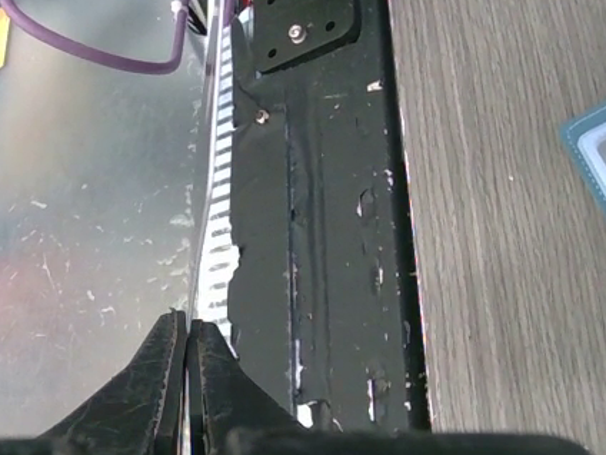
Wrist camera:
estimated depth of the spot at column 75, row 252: 451mm
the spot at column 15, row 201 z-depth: 525mm
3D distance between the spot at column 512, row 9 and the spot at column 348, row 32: 85mm
